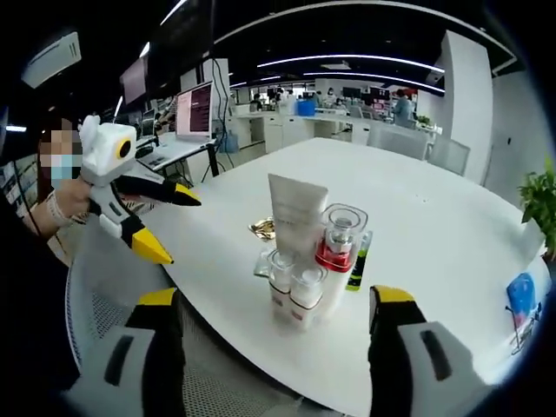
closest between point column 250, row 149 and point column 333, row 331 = Point column 333, row 331.
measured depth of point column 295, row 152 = 87cm.
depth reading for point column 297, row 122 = 255cm.
